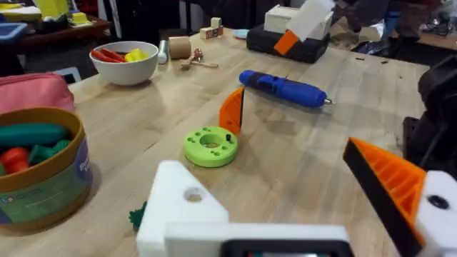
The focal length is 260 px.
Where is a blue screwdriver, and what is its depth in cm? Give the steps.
Location: (300, 93)
Endpoints: (241, 73), (331, 103)
Span in the image = √((331 − 241)² + (103 − 73)²) = 95 px
Real span ≈ 21.3 cm
Distance = focal length × real span ÷ span in the image = 260 × 21.3 ÷ 95 = 58.3 cm
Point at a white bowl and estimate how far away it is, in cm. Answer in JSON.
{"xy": [126, 73], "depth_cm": 56.4}
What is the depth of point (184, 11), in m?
2.535
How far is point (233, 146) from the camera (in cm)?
41.4
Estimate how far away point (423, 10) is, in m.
1.685
